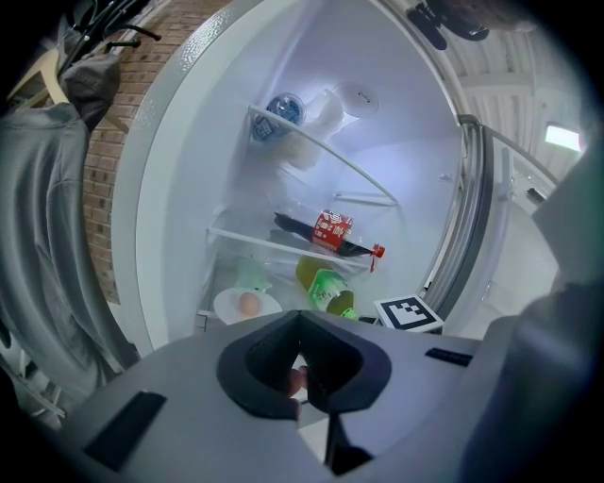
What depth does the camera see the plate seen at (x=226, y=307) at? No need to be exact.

About 259 millimeters.

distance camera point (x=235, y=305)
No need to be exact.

About 270 millimeters.

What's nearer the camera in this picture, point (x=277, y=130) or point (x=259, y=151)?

Point (x=277, y=130).

